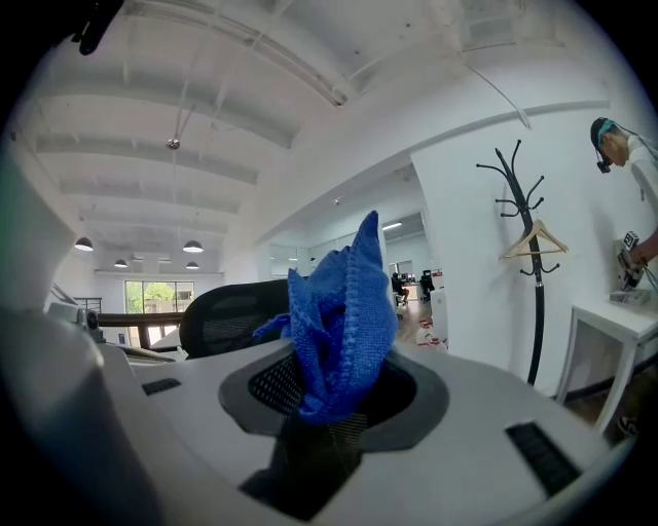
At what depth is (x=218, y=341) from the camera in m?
0.222

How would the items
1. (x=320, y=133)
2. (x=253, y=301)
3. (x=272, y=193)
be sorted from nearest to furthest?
(x=253, y=301) → (x=320, y=133) → (x=272, y=193)

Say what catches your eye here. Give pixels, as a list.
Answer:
- cloth [339,320]

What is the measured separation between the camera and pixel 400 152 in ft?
3.700

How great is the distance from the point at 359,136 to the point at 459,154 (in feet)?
3.369

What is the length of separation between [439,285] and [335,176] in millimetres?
2068

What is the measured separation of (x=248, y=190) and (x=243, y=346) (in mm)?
4251

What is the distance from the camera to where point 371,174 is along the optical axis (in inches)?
56.97

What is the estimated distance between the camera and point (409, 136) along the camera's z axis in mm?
1050

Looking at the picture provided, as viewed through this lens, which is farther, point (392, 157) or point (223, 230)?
point (223, 230)

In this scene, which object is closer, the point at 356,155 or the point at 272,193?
the point at 356,155

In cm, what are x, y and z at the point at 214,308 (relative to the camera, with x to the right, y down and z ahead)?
(-21.9, 8.8, 24.1)

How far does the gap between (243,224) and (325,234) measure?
221.0cm

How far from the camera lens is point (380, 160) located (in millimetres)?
1256

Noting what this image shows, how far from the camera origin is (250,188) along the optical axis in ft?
11.061

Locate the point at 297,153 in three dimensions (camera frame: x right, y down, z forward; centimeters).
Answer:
(-55.5, -170.2, 214.0)

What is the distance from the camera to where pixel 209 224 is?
4065 millimetres

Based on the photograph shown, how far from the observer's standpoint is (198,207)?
125.20 inches
